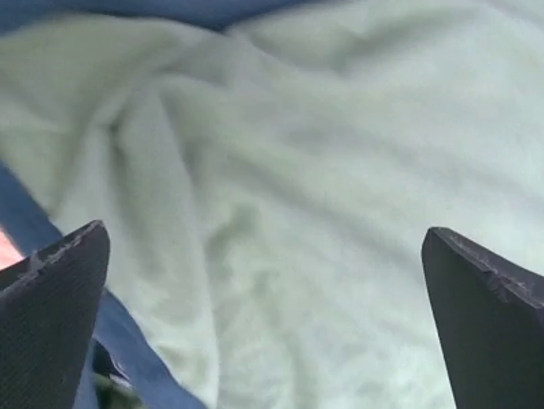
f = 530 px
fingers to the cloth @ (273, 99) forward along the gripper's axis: 9.0 cm
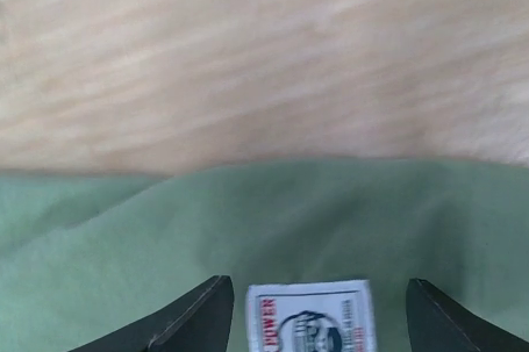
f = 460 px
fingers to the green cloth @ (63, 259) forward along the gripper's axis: 2.2 cm
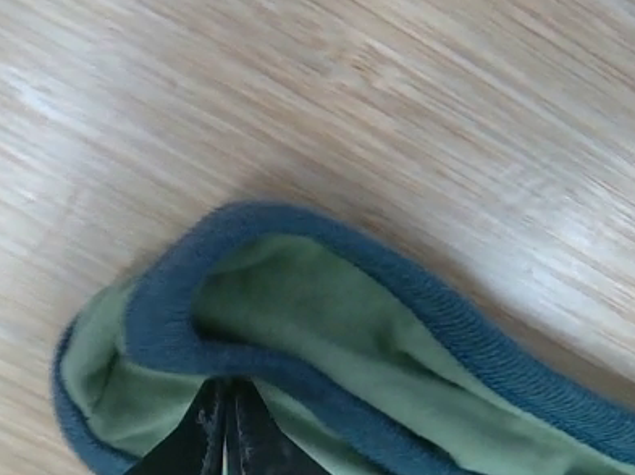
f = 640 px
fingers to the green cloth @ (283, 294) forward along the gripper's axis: 0.9 cm
